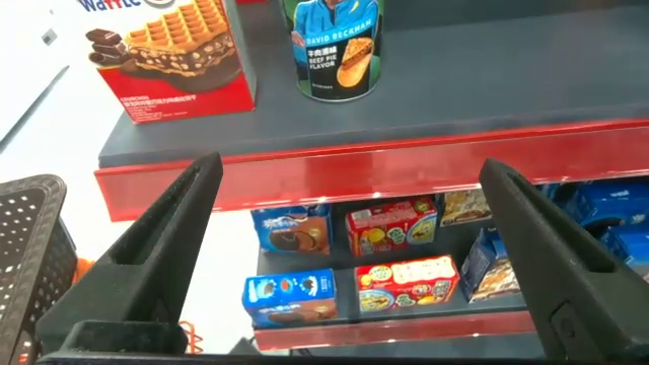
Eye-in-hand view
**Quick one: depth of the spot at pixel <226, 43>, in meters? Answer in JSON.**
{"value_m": 0.202}

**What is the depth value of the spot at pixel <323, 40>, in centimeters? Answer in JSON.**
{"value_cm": 20.7}

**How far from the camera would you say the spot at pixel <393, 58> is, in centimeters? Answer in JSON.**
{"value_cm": 27.4}

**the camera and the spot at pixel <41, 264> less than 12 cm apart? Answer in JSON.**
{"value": false}

